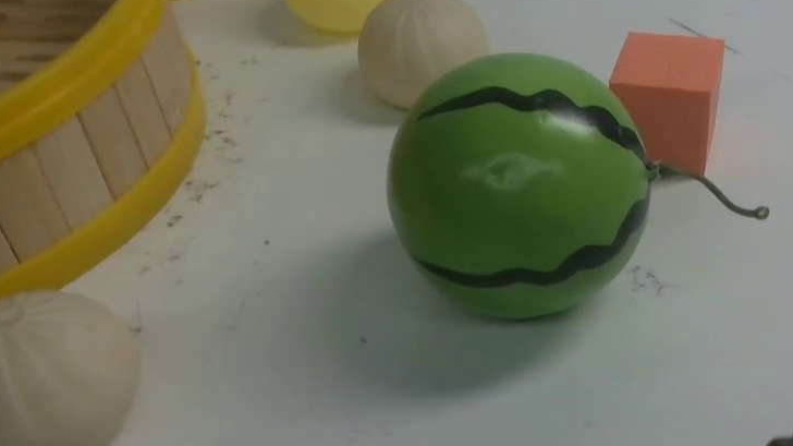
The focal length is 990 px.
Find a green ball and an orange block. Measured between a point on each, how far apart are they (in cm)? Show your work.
Green ball: at (520, 173), depth ≈ 24.7 cm
Orange block: at (665, 81), depth ≈ 31.8 cm
Gap across the image ≈ 5.9 cm
Depth gap = 31.8 - 24.7 = 7.1 cm
Straight-line distance = √(gap across the image² + depth gap²) = √(5.9² + 7.1²) = 9.2 cm
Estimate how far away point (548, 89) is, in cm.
25.4
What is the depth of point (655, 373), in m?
0.279
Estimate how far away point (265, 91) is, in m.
0.398
